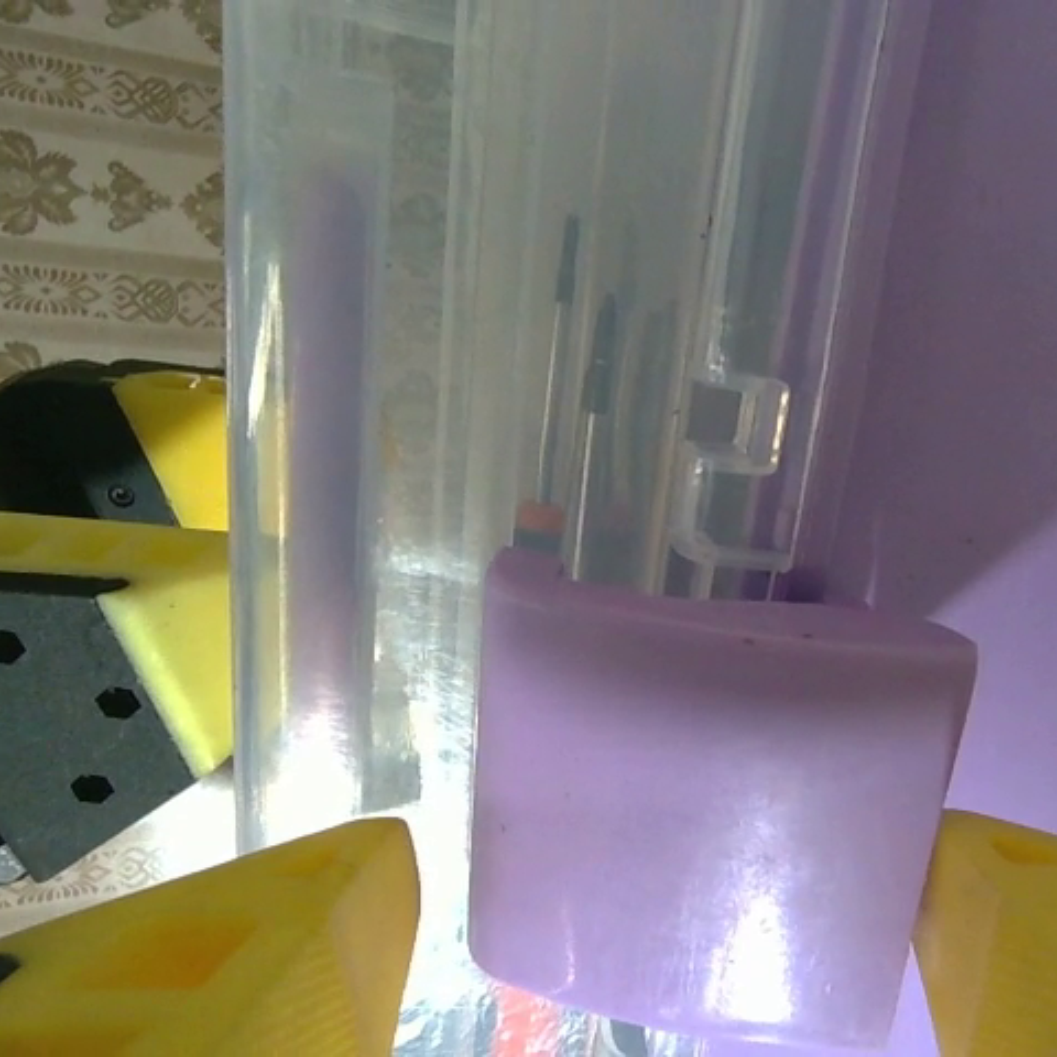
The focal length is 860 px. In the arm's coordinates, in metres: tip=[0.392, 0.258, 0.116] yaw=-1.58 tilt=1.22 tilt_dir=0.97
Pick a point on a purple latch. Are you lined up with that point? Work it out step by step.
Purple latch: pixel (712, 771)
Spot straight below the gripper: (662, 855)
Error right in the picture ≈ 0.018 m
Error up in the picture ≈ 0.011 m
Picture right, in the arm's axes = (cos(yaw), sin(yaw)) = (cos(-1.58), sin(-1.58)) = (-0.009, -1.000)
Picture up, in the arm's axes = (-sin(yaw), cos(yaw)) = (1.000, -0.009)
Move = error right × picture right + error up × picture up = 0.018 × (-0.009, -1.000) + 0.011 × (1.000, -0.009) = (0.011, -0.018) m
Goal = tip + move = (0.392, 0.258) + (0.011, -0.018) = (0.403, 0.240) m
Distance to move = √(0.011² + (-0.018)²) = 0.021 m
Lined up (within 0.02 m)? 0.021 ≥ 0.02, so no
